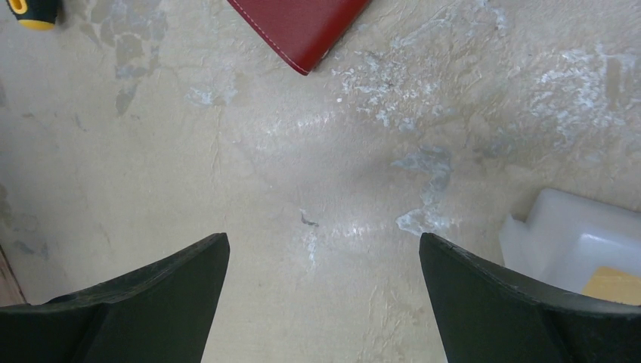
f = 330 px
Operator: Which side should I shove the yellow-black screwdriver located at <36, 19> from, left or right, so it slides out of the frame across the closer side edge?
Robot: right
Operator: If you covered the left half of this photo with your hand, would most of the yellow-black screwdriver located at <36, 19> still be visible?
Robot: no
